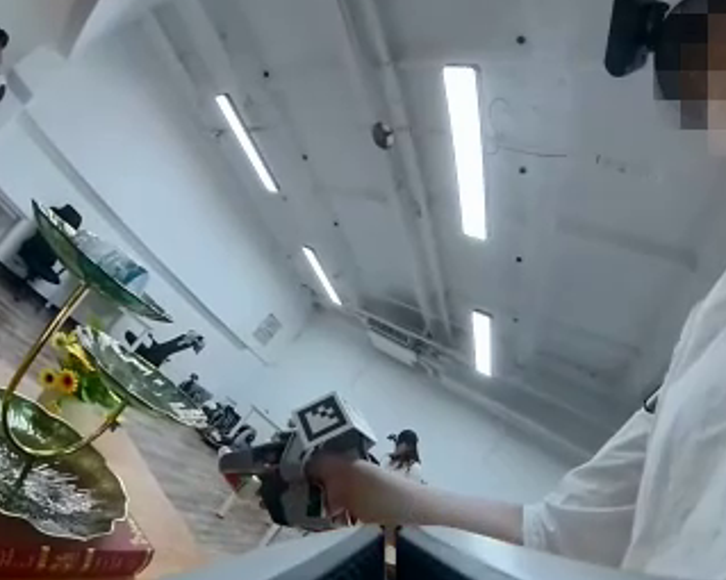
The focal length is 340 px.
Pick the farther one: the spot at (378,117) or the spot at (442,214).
the spot at (442,214)
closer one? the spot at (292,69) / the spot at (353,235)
the spot at (292,69)
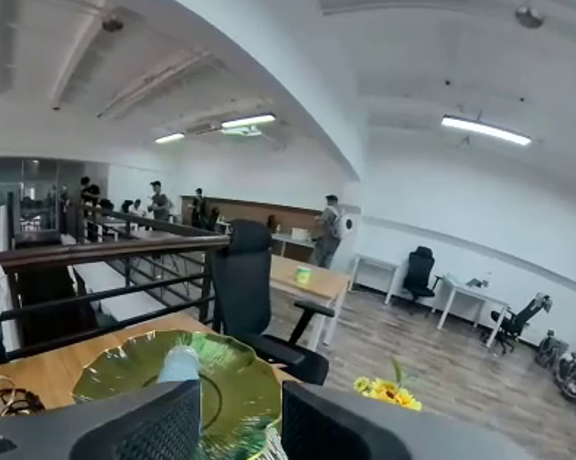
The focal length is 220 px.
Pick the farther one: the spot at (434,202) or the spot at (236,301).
the spot at (434,202)
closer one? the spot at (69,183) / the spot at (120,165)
the spot at (69,183)
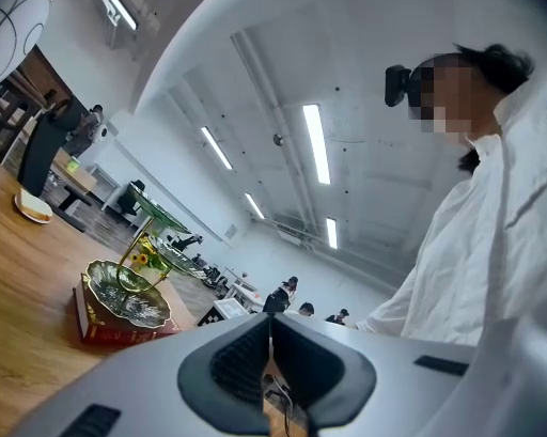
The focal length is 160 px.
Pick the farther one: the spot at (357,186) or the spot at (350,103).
the spot at (357,186)
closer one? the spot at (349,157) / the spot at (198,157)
the spot at (349,157)
